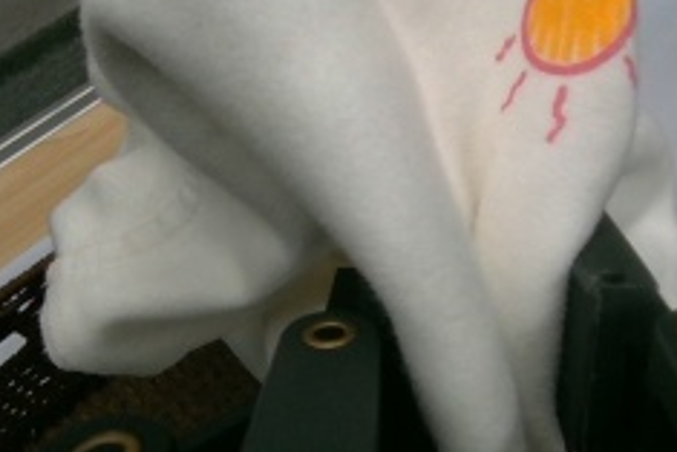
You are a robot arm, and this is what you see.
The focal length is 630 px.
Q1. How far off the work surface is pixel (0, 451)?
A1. Its height is 0.021 m.

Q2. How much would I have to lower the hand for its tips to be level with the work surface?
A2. The drop is 0.314 m.

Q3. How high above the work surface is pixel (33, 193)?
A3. It's 0.000 m up.

